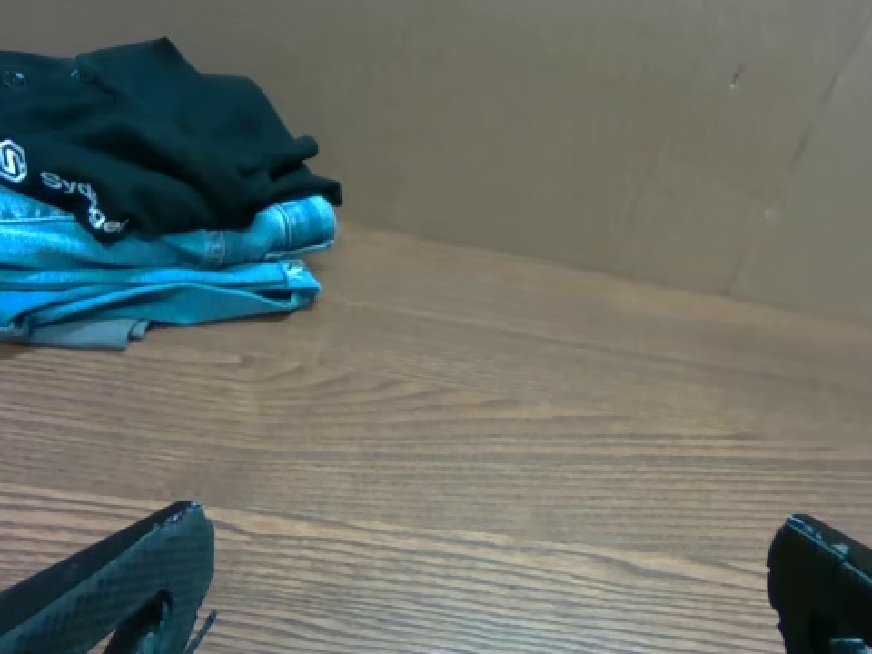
How long is a straight line from the fingertips to the blue cloth at pixel (19, 280)?
1: 13.6 inches
2: 7.4 inches
3: 2.2 inches
4: 4.0 inches
Answer: 1: 13.6 inches
